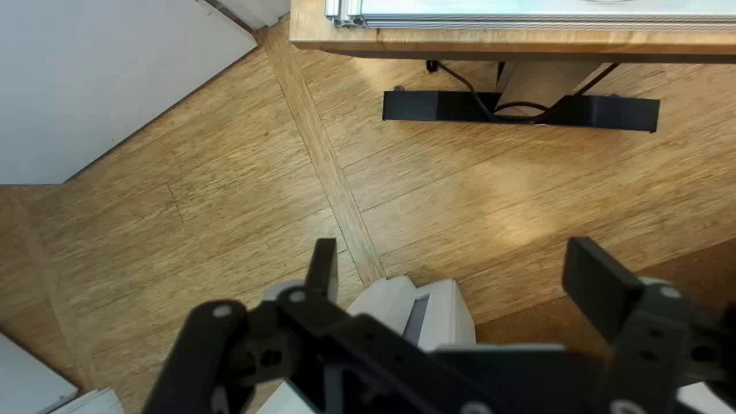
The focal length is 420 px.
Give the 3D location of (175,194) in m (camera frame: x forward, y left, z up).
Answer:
(1.343, 0.623, 0.050)

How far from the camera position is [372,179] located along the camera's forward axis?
1.206 m

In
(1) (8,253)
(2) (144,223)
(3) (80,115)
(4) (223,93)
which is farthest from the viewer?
(1) (8,253)

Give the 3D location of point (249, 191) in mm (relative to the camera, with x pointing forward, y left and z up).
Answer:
(1289, 372, 58)

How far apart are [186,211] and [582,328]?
3.959ft

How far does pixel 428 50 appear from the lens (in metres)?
0.437

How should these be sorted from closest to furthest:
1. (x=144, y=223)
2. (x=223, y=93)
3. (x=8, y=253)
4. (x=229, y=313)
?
1. (x=229, y=313)
2. (x=223, y=93)
3. (x=144, y=223)
4. (x=8, y=253)

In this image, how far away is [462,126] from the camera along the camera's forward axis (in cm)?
114.2

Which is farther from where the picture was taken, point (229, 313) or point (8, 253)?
point (8, 253)

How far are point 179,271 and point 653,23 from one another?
1367 mm

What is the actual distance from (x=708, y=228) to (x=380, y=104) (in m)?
0.881

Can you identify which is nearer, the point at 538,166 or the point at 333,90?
the point at 538,166

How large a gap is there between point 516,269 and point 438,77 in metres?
0.562

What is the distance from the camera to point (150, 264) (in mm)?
1383

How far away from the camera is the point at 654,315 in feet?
0.329

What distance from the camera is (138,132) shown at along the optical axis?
135.0 centimetres

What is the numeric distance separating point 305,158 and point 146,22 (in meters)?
0.508

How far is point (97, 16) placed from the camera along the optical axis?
828mm

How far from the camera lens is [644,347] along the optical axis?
88 millimetres

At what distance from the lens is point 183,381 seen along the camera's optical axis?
8.6cm

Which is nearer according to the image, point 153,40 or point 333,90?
point 153,40

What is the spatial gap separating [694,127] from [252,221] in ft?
3.944

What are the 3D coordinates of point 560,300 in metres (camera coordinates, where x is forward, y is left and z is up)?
(1.125, -0.505, -0.241)
